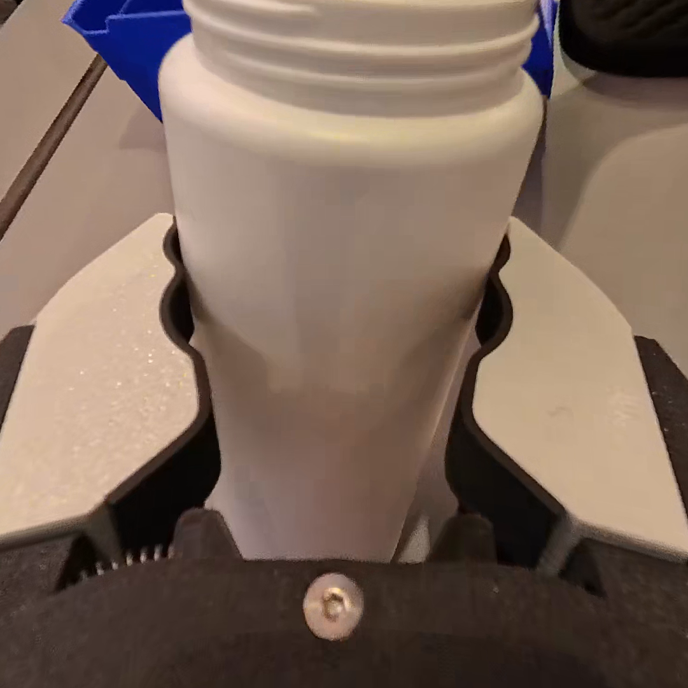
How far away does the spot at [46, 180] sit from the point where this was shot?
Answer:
381 mm
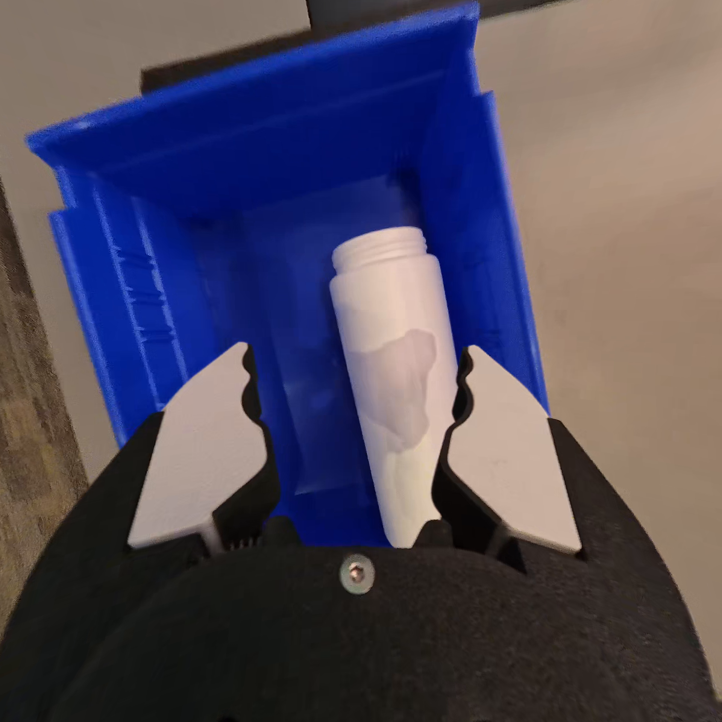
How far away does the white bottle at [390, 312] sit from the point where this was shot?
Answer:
174 mm
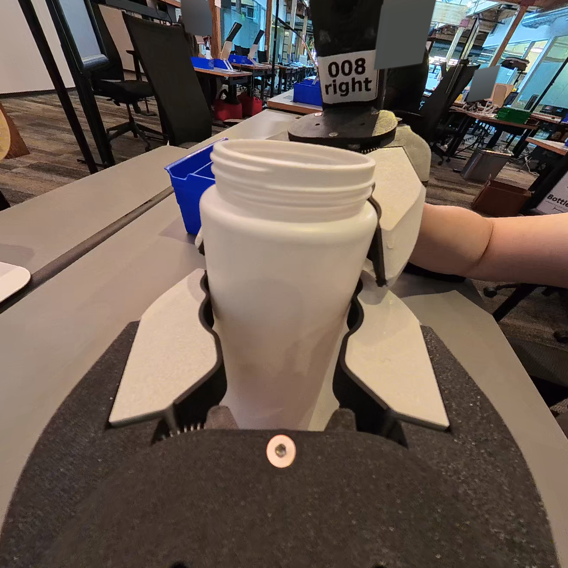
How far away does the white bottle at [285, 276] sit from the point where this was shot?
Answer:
83 mm
